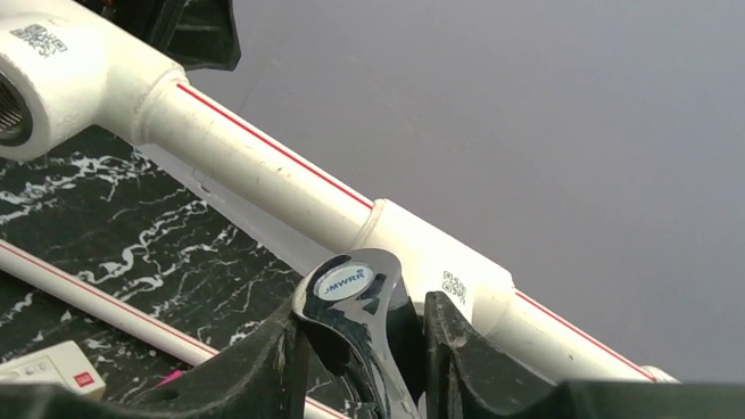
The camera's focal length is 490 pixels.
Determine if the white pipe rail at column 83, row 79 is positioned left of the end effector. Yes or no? Yes.
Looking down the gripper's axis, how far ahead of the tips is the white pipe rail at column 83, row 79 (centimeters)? 5.5 cm.
